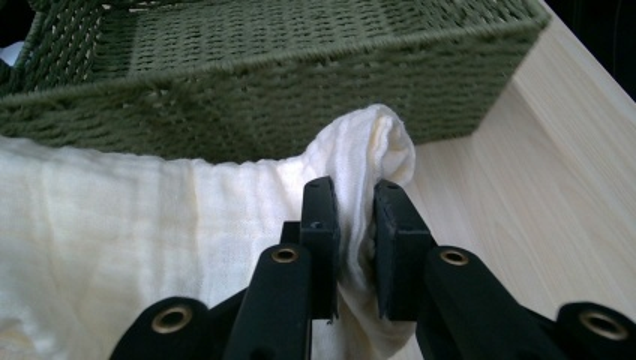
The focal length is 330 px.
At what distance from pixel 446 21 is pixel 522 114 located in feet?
0.380

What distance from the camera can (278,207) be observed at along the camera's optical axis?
0.092m

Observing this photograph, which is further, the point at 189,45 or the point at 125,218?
the point at 189,45

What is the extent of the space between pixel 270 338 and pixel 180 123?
0.658 feet

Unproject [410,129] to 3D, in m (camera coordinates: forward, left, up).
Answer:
(0.275, -0.078, 0.042)

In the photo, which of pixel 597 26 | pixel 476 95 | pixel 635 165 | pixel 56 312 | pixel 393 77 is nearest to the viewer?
pixel 56 312

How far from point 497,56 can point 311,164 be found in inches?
7.29

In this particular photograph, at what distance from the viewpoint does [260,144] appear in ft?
0.842

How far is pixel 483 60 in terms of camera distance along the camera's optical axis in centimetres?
21.7

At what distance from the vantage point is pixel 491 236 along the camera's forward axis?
253 millimetres

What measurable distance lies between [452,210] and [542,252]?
2.78 inches

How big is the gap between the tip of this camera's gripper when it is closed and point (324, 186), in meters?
0.027

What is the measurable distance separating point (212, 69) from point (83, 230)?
0.412ft

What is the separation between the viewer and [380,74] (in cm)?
21.2

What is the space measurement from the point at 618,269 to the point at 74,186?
1.083 feet

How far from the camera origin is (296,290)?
57mm

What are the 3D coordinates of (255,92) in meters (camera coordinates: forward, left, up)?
(0.206, 0.039, 0.055)

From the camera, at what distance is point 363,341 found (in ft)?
0.266

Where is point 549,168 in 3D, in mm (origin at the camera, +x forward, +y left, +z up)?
(280, -201, 10)

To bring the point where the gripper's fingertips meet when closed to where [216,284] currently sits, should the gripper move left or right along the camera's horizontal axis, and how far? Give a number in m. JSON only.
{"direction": "left", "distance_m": 0.035}

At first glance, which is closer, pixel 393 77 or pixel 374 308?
pixel 374 308

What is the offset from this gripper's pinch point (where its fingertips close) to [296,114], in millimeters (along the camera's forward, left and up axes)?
(120, 24, 53)

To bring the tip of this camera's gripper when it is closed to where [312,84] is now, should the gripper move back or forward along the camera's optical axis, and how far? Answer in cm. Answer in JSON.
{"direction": "forward", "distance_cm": 9.7}

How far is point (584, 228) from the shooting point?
0.831 ft

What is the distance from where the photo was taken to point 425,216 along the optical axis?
0.862 feet

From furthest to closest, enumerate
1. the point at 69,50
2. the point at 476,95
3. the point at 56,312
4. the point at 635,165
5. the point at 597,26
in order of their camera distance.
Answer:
the point at 597,26 > the point at 69,50 > the point at 635,165 > the point at 476,95 > the point at 56,312

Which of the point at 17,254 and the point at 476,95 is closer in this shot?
the point at 17,254
